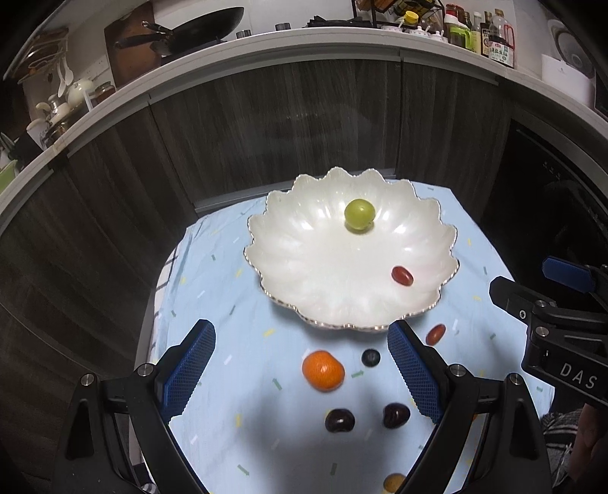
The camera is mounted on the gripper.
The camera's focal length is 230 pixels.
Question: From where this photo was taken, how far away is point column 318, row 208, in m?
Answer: 0.38 m

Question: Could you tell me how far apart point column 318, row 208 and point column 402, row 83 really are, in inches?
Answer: 16 in

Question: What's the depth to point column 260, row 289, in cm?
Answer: 32 cm

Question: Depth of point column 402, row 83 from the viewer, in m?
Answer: 0.40 m

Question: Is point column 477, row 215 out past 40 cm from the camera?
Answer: Yes

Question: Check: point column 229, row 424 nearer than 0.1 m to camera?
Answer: No

